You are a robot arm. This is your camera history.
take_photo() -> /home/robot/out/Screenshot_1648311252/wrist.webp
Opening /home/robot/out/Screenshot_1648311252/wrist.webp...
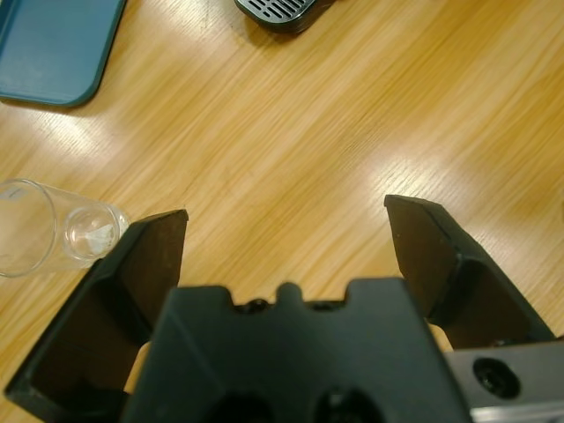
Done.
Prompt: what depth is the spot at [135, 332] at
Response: roughly 0.081 m

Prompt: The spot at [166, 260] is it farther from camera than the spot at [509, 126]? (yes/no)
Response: no

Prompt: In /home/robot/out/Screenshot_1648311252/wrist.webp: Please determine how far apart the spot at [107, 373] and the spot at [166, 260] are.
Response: roughly 0.040 m

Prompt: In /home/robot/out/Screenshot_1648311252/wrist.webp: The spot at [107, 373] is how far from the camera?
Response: roughly 0.068 m

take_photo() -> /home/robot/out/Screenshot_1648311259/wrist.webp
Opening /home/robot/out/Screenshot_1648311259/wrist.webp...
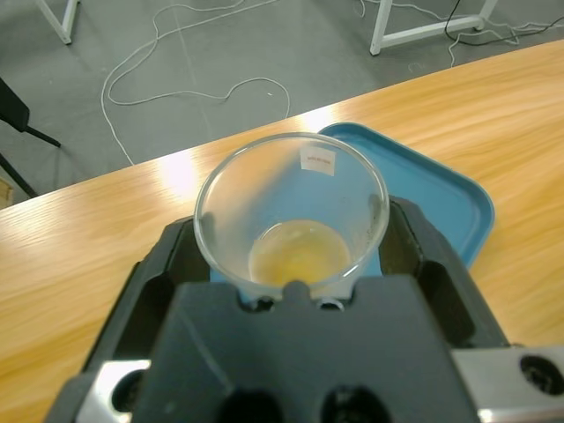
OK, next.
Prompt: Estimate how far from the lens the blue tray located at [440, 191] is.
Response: roughly 0.233 m

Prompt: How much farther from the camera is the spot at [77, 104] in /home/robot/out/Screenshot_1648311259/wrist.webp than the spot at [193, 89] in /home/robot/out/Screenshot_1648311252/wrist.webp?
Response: 1.127 m

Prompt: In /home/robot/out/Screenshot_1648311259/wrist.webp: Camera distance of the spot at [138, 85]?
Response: roughly 1.425 m

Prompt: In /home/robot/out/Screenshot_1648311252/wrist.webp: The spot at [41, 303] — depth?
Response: roughly 0.266 m

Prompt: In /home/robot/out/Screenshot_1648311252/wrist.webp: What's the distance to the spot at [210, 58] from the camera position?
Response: roughly 0.270 m

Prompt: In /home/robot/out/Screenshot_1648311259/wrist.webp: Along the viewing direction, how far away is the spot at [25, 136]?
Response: roughly 1.322 m

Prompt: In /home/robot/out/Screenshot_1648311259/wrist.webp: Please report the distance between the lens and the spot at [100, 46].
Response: roughly 1.632 m

